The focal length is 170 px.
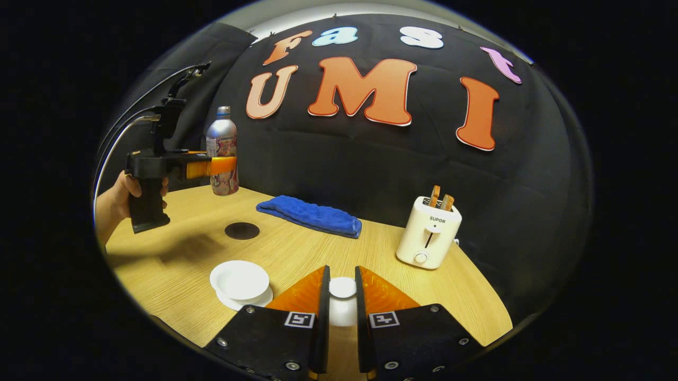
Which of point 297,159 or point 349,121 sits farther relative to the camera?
point 297,159

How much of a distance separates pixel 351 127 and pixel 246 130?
20.37 inches

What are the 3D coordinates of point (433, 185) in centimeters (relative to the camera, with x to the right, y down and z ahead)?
(28.7, -3.3, 46.9)

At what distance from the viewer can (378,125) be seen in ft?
1.570

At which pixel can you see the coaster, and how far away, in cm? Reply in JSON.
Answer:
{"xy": [242, 230], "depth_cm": 38.6}

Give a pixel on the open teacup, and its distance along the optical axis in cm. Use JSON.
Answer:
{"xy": [240, 278], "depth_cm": 17.2}

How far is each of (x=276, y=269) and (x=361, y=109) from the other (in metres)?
0.550

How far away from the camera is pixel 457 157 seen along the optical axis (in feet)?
1.332

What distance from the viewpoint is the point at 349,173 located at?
0.563m

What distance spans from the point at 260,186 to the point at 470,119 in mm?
869

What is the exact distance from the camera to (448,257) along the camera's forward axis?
1.200 ft

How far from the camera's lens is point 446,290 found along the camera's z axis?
0.779 feet

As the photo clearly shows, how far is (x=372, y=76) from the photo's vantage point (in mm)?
428

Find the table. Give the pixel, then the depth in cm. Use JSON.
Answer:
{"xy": [296, 248], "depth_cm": 36.9}

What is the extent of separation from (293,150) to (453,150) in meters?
0.557

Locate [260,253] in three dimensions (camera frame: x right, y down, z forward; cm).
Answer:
(-17.1, 14.4, 31.7)

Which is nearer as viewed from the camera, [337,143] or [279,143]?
[337,143]

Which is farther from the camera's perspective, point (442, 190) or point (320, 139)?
point (320, 139)

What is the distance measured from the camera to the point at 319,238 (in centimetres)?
43.7

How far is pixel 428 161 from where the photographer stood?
45.2 cm

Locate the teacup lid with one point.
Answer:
(342, 289)
